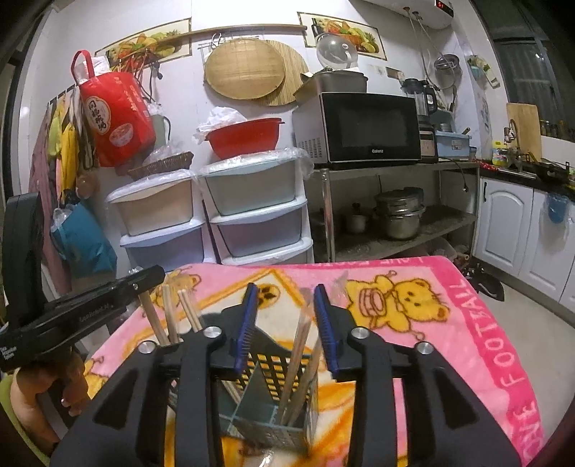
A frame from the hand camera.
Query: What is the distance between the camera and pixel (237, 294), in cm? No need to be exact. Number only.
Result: 50
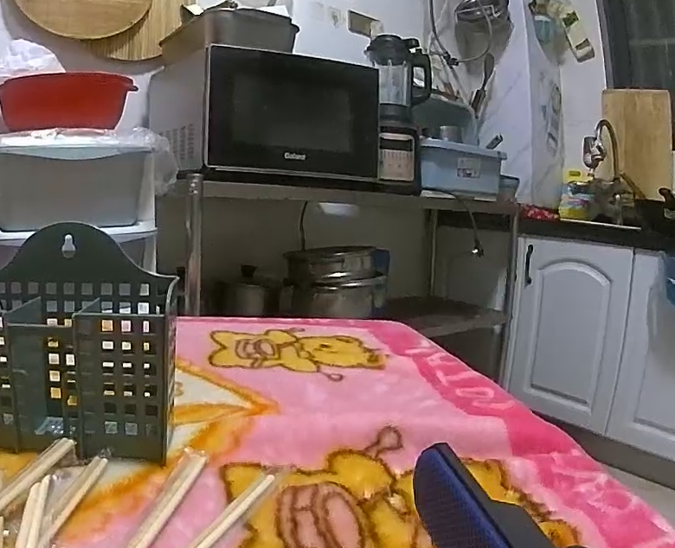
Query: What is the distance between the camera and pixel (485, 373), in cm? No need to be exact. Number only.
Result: 179
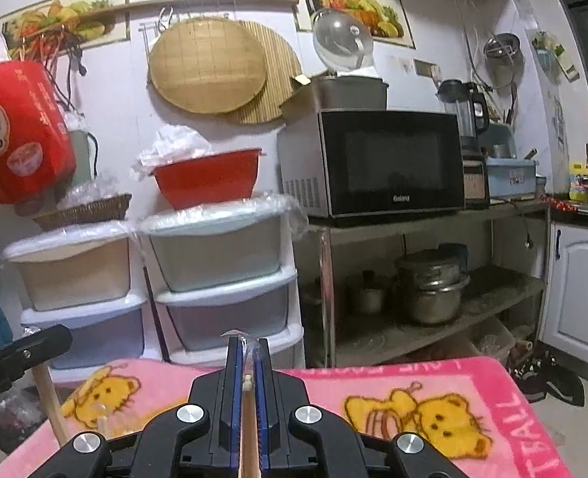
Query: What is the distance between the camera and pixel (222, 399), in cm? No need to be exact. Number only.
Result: 9
